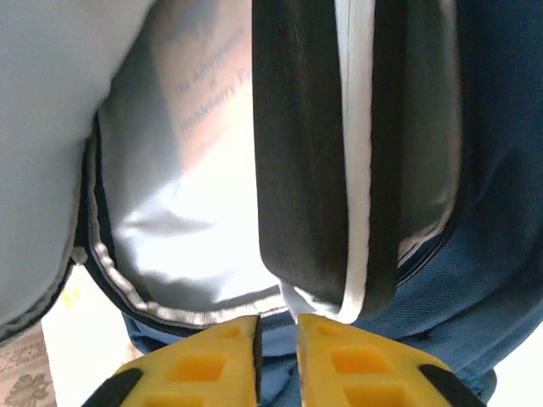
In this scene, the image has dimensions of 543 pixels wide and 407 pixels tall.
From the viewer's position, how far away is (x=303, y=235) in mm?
119

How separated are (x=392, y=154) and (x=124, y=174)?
8.22 inches

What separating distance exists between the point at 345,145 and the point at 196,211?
144 millimetres

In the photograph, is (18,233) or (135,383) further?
(18,233)

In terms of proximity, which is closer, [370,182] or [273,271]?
[370,182]

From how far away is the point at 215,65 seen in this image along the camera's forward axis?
0.206m

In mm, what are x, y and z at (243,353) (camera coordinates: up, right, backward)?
(-31, -6, -68)

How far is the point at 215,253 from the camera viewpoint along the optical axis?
211 mm

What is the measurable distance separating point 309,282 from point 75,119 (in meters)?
0.184

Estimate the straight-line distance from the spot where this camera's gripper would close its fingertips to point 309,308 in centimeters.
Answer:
5.6

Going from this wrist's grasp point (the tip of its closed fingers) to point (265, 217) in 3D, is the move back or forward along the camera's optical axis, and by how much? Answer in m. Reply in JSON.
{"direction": "forward", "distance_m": 0.064}

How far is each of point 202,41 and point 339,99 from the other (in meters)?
0.151

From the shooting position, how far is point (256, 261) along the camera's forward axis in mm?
200

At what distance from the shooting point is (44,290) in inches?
7.07

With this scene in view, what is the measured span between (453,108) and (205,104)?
148mm

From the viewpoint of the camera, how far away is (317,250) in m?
0.110

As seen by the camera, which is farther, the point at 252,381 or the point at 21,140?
the point at 21,140

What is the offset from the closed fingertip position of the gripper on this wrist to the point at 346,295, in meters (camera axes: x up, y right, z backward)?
(0.006, 0.022, -0.013)

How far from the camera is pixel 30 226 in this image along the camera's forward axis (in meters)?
0.172

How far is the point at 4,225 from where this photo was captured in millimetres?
154

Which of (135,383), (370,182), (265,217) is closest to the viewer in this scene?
(135,383)

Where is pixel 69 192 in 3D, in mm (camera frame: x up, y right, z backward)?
(7, -133, -213)

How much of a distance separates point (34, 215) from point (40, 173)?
2.5 centimetres

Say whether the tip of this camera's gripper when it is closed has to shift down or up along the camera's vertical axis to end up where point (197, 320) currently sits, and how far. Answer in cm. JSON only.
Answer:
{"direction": "down", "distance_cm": 3.7}

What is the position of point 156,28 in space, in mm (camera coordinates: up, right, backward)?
(123, -83, -231)

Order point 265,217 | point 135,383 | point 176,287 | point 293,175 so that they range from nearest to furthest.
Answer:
point 135,383, point 293,175, point 265,217, point 176,287

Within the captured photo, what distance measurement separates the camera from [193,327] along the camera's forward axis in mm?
204
